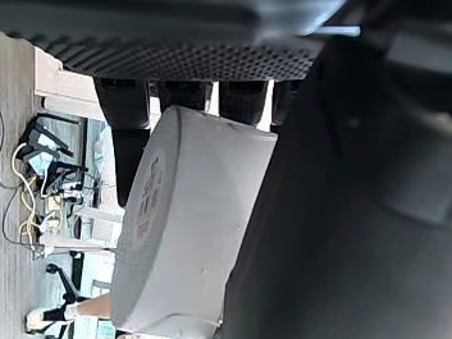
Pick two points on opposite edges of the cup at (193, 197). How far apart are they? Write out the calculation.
Physical span ≈ 5.8 cm
Edges: (150, 334), (218, 118)
Apparent span = √((218 - 150)² + (334 - 118)²) = 226 px
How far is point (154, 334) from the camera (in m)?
0.097
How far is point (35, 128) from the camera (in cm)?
160.6
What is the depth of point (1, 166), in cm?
150.2
